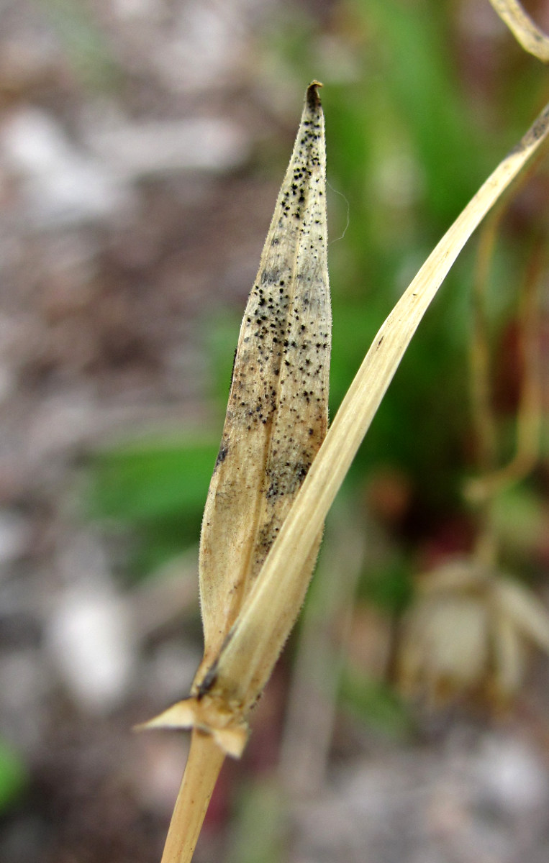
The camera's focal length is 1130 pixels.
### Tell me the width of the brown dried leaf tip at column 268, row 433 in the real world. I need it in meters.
0.006 meters.

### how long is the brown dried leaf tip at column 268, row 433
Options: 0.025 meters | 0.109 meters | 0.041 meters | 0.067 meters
0.041 meters

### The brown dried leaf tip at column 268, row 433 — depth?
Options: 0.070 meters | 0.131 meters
0.070 meters

